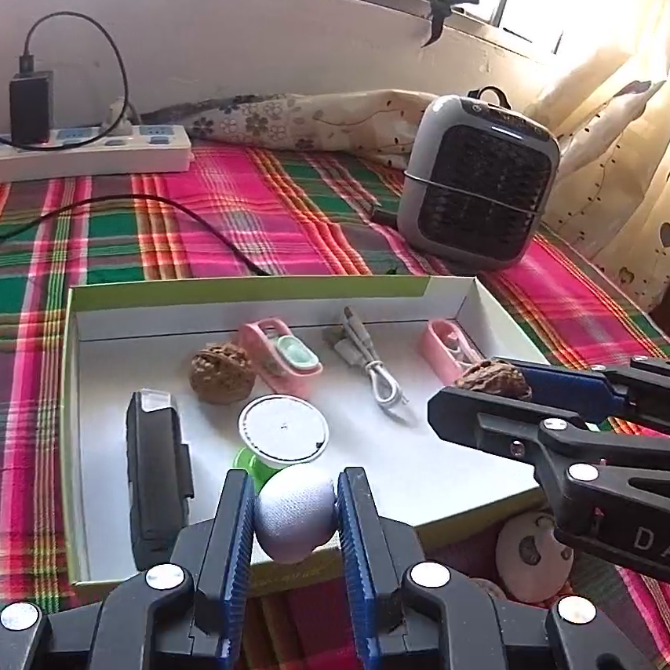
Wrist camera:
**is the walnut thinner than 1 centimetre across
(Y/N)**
N

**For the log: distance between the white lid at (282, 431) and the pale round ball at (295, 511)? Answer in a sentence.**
The white lid and the pale round ball sit about 7.1 centimetres from each other.

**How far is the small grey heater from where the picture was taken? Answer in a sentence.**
The small grey heater lies at roughly 33.3 centimetres from the camera.

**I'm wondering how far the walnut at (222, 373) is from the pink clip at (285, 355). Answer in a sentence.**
The actual distance between the pink clip and the walnut is close to 3.2 centimetres.

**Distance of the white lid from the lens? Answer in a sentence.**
Along the camera's viewing axis, the white lid is 17.7 centimetres out.

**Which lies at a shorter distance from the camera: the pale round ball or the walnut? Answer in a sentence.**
Of the pale round ball and the walnut, the camera is closer to the pale round ball.

